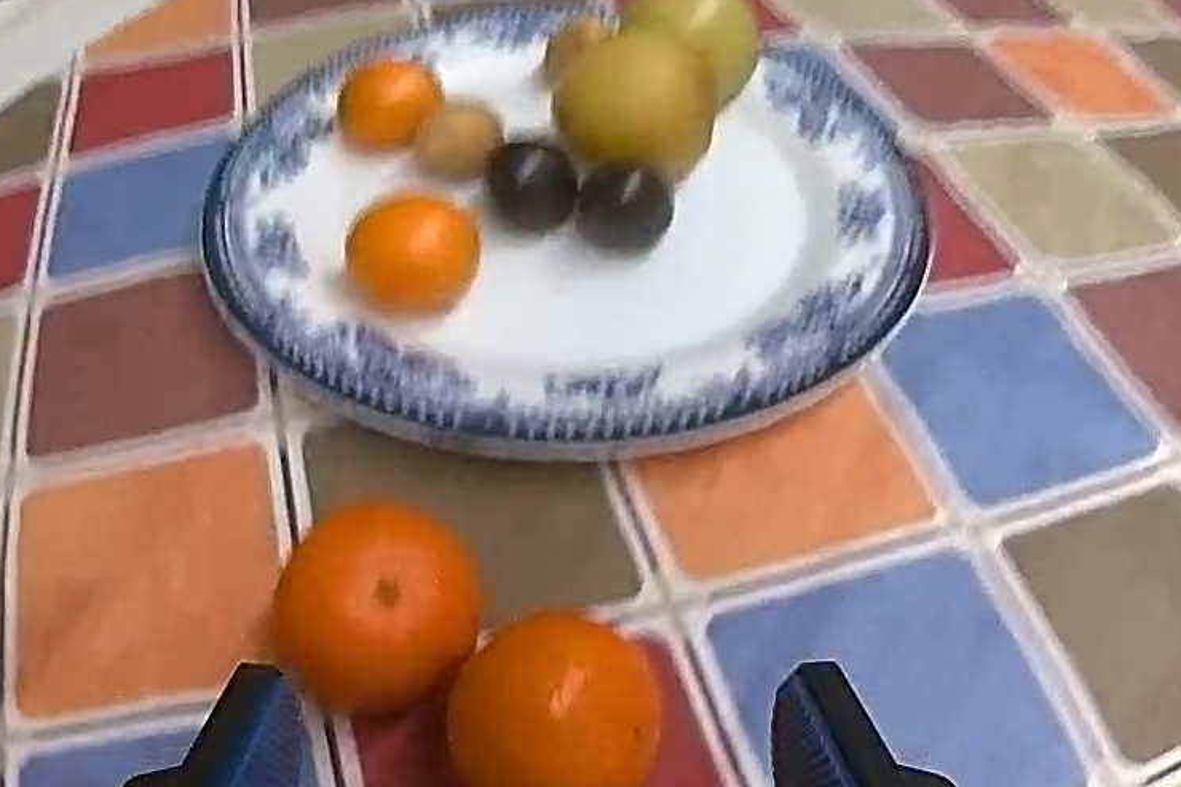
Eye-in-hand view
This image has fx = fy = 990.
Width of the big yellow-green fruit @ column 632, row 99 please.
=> roughly 4.7 cm
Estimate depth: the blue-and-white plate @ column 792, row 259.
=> I'd estimate 27.3 cm.
